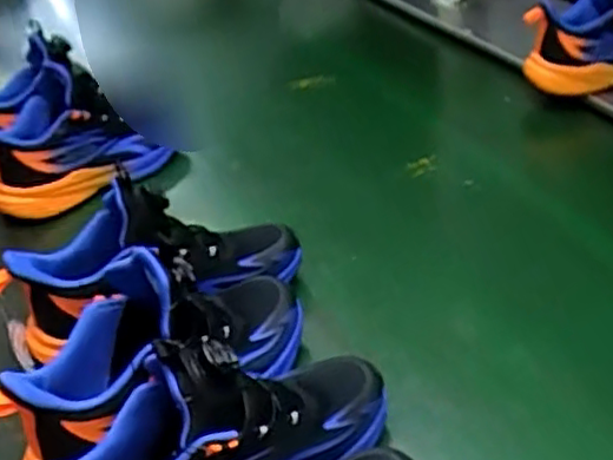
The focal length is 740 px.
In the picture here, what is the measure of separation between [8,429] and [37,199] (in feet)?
1.067

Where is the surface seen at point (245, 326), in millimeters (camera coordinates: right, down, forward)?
(-48, 77, 592)

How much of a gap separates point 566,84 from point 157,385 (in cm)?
75.5

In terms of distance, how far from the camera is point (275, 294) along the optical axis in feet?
2.068

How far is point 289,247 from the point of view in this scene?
27.62 inches

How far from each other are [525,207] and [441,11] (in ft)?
2.240

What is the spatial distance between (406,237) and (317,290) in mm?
136

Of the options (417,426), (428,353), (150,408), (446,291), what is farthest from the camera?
(446,291)

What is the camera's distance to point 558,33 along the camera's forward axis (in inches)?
37.68

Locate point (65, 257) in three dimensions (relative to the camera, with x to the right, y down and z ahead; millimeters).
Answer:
(-202, 23, 632)

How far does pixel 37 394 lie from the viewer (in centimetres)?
48.5

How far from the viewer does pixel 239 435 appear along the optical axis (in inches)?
17.82

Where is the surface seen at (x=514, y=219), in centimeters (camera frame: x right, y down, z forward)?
(22.4, -1.1, 78.2)

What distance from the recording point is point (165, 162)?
937mm

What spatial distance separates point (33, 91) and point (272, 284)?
1.533 feet

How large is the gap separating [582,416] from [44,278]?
0.439m

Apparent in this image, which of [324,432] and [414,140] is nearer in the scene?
[324,432]

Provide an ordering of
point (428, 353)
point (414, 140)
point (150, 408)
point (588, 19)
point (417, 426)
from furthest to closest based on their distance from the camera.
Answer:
point (414, 140)
point (588, 19)
point (428, 353)
point (417, 426)
point (150, 408)

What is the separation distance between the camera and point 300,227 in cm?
81.3

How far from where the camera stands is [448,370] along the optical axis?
61.3 cm

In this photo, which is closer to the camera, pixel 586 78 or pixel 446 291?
pixel 446 291

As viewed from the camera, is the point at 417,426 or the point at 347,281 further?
the point at 347,281

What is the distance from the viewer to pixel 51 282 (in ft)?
1.971
